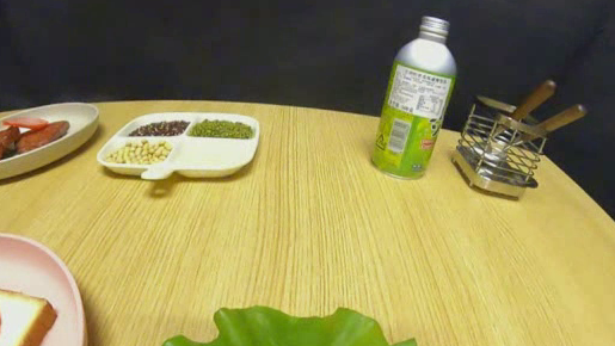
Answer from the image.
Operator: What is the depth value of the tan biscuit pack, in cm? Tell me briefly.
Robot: I'd need a view that shows the tan biscuit pack, and this one doesn't.
